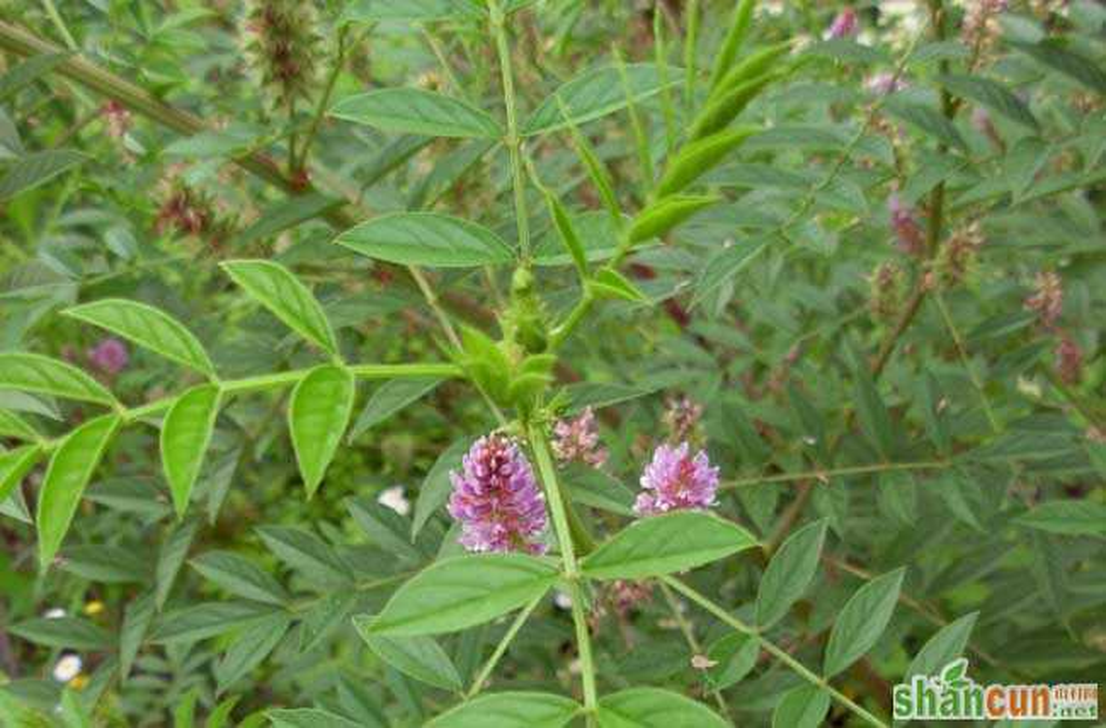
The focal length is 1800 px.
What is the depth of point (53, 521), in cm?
42.9
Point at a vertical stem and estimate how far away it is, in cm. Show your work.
Location: (569, 563)
Opposite edges: (535, 424), (592, 720)
Span in pixels = √((592 - 535)² + (720 - 424)²) = 301 px
True span ≈ 7.4 cm
Depth = focal length · true span / span in pixels = 1800 · 7.4 / 301 = 44.3 cm
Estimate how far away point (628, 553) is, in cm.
42.3
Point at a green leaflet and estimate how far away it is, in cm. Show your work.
Location: (463, 594)
Opposite edges: (366, 626), (555, 567)
Span in pixels = √((555 - 366)² + (626 - 567)²) = 198 px
True span ≈ 4.5 cm
Depth = focal length · true span / span in pixels = 1800 · 4.5 / 198 = 40.9 cm
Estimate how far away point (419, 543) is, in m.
0.61
